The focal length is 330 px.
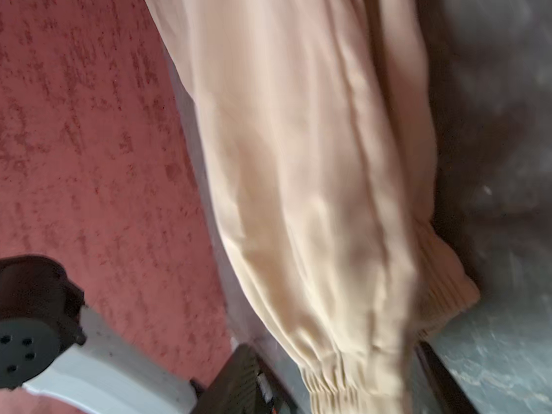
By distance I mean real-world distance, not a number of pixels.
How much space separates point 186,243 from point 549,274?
753mm

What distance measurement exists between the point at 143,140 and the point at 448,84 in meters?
0.743

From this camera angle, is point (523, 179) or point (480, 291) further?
point (480, 291)

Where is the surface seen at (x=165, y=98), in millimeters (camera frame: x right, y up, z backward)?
(-241, 232, -777)

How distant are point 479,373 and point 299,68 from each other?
0.471 ft

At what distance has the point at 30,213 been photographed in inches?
27.70

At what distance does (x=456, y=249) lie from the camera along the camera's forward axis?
0.436 ft

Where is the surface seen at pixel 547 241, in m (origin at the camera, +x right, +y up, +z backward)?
(0.088, -0.011, -0.097)

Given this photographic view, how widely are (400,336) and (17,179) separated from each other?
779 mm

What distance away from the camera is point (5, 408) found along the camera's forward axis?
2.307 ft

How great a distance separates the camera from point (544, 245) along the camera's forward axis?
0.322ft

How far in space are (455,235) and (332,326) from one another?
62mm

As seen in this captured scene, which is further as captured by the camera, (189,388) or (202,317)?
(202,317)

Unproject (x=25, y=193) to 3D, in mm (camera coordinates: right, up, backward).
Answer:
(-455, 29, -700)

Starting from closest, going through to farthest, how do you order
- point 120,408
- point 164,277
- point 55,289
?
point 55,289, point 120,408, point 164,277

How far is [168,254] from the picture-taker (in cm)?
78.4

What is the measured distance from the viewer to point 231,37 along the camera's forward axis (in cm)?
16.6

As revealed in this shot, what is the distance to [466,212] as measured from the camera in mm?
123

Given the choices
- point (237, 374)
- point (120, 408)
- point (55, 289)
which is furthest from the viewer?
point (120, 408)

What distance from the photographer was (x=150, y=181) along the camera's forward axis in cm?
76.9

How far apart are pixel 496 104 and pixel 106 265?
774 mm

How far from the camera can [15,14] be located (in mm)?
688

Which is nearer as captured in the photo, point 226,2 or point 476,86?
point 476,86
